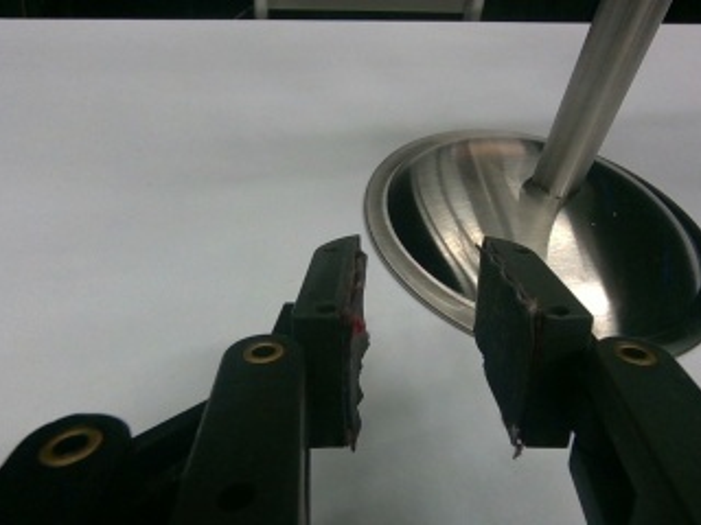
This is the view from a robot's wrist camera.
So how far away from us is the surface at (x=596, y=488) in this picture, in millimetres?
Depth: 65 mm.

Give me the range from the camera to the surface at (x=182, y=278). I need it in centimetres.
Roughly 16.5 cm.

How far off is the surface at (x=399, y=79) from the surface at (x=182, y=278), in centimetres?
19.8 cm

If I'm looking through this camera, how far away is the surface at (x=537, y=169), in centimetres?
About 18.4 cm from the camera.

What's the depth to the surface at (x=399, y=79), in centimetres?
About 29.6 cm.

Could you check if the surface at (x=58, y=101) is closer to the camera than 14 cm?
no

